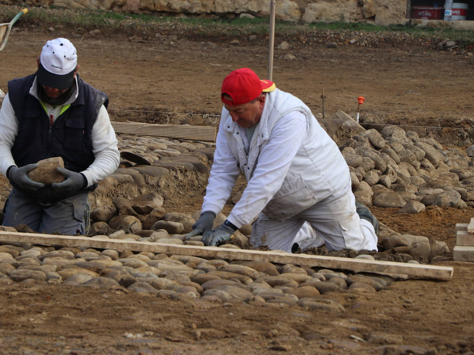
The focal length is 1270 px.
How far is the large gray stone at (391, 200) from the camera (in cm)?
1288.3
